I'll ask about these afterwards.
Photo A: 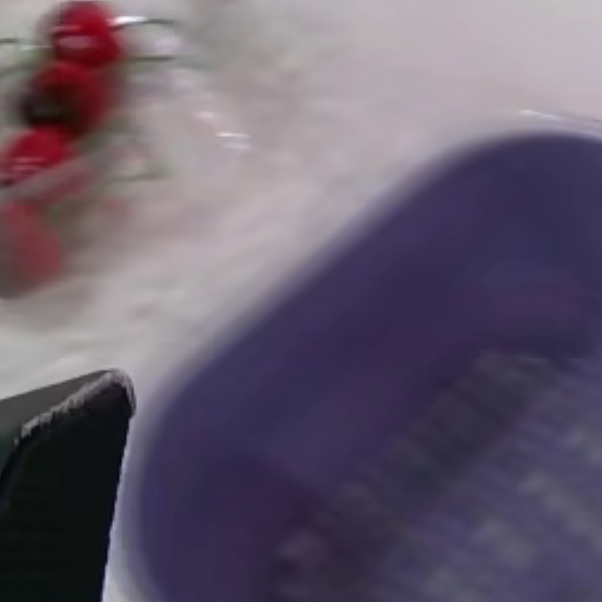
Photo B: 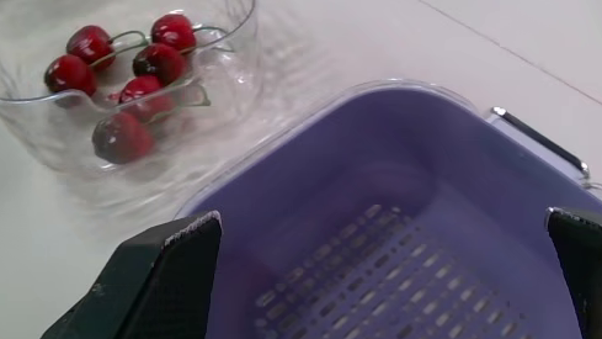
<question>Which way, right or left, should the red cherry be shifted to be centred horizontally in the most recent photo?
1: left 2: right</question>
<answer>2</answer>
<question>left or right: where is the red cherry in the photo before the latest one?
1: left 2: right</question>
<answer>1</answer>
